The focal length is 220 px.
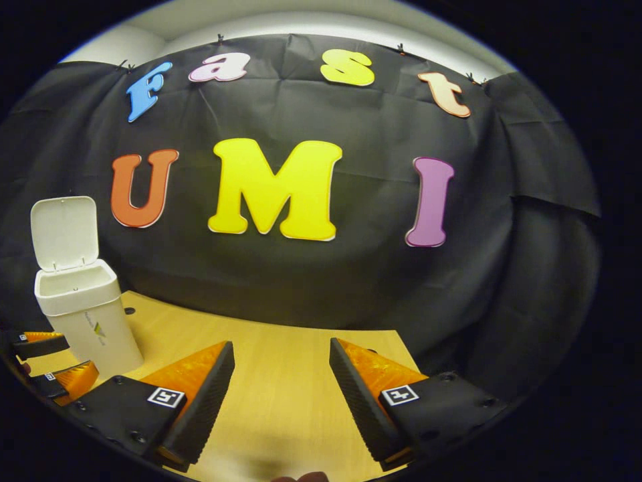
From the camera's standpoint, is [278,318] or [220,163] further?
[278,318]

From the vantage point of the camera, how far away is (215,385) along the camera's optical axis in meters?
0.080

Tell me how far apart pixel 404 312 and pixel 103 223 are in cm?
123.8

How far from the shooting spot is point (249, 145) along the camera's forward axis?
543 mm

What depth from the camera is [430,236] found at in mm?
603

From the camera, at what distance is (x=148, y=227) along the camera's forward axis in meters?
0.547

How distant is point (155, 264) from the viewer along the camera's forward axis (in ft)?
1.876

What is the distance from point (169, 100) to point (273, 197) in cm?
61.0

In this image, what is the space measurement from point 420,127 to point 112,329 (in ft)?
3.469

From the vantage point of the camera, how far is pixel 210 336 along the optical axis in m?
0.559

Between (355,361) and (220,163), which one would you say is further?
(220,163)

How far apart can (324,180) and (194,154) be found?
1.357 ft

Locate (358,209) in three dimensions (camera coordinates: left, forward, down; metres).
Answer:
(-0.106, 0.589, -0.100)

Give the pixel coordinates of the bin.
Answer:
(84, 312)

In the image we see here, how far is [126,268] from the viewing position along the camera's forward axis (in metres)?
0.566

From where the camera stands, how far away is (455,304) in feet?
2.233

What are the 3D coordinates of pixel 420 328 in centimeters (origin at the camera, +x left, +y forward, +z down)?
(-41.3, 71.4, 37.8)

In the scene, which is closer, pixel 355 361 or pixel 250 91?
pixel 355 361
